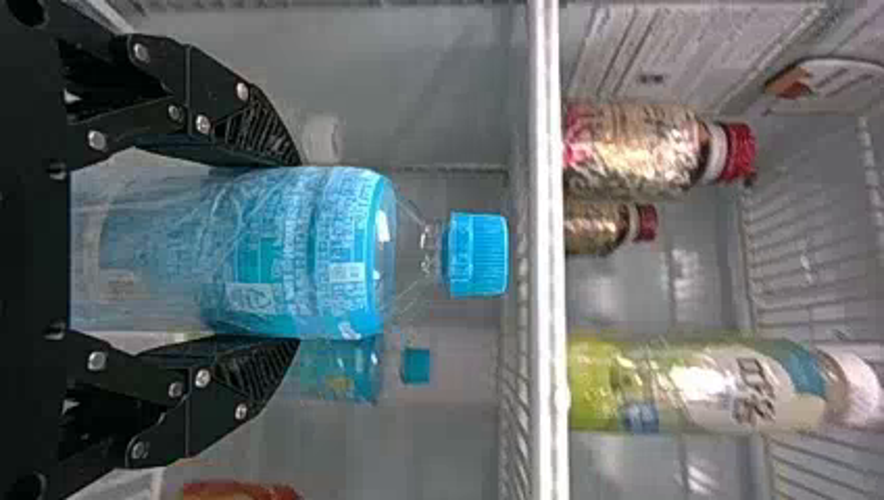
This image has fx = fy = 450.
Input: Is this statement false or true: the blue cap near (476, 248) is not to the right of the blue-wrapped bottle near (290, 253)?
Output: false
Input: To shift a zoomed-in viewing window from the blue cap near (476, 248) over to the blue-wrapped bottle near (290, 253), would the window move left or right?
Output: left
